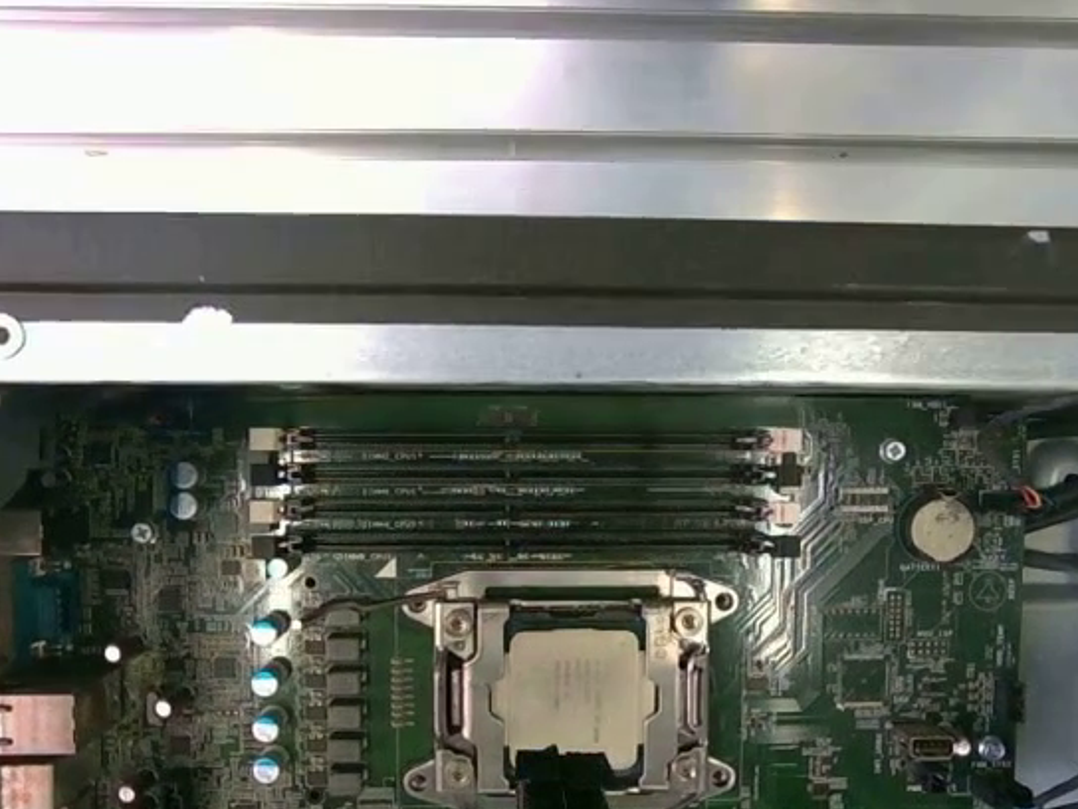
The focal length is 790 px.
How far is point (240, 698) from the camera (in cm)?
24.3
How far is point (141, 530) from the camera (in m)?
0.238
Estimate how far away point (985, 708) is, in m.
0.252
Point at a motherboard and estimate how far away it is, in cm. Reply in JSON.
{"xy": [306, 613], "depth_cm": 24.2}
